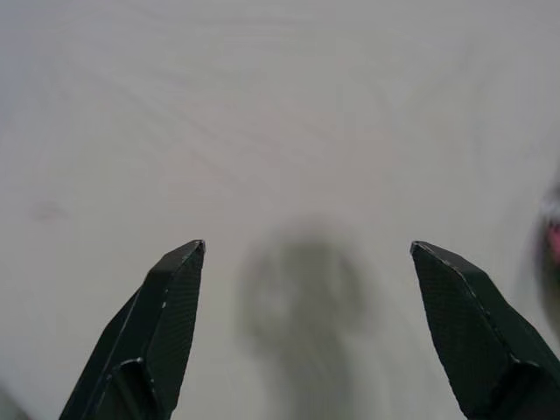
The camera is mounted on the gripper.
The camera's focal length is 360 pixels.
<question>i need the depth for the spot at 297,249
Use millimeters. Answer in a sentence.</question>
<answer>The spot at 297,249 has a depth from the camera of 281 mm.</answer>
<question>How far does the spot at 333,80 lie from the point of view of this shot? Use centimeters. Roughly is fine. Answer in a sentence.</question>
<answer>In this image, the depth of the spot at 333,80 is roughly 37 cm.</answer>
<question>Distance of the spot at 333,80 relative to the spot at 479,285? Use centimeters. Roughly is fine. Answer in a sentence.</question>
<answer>The distance separating the spot at 479,285 and the spot at 333,80 is roughly 32 cm.</answer>
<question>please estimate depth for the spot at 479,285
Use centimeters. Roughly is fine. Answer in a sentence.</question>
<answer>Measured from the camera, the spot at 479,285 is 8 cm away.</answer>
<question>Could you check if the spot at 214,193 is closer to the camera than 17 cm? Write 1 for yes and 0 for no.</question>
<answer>0</answer>
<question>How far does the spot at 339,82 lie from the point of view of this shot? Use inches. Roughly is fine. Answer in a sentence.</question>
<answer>The spot at 339,82 is at a depth of 14 in.</answer>
